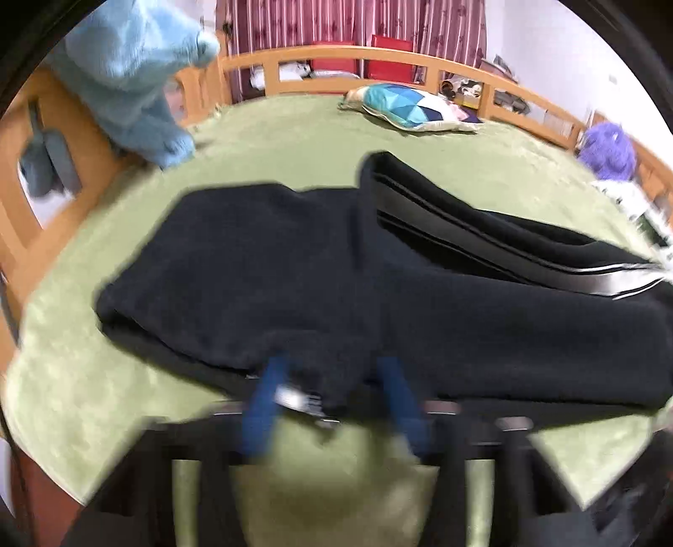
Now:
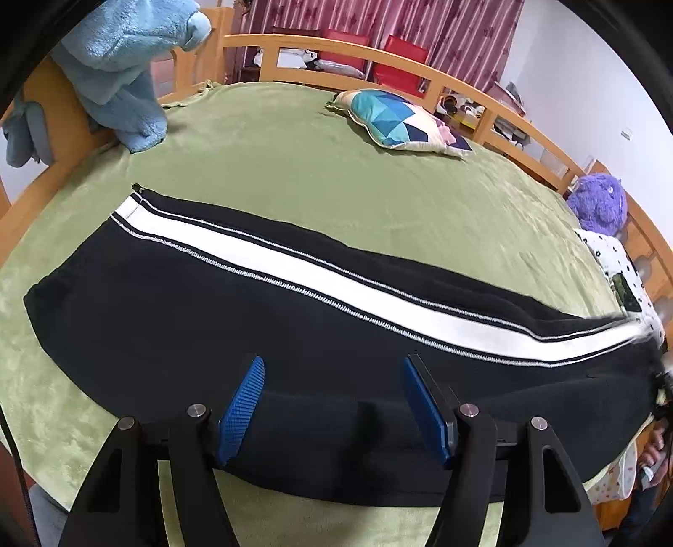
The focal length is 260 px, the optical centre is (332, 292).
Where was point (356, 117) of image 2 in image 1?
[371, 110]
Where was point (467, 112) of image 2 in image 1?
[465, 93]
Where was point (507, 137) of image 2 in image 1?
[508, 109]
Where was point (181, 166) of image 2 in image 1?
[220, 169]
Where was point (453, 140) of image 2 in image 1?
[465, 116]
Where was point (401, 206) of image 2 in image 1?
[439, 174]
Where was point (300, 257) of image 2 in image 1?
hidden
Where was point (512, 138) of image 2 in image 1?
[513, 109]
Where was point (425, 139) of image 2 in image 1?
[440, 118]
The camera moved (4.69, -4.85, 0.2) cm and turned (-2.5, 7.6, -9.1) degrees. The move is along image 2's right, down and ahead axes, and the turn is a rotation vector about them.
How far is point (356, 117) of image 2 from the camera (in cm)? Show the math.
In image 1: (371, 110)
Lens distortion: too large to triangulate
Estimated depth ≈ 55.9 cm
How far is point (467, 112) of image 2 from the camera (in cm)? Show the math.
In image 1: (465, 93)
Lens distortion: too large to triangulate
Estimated depth ≈ 127.4 cm
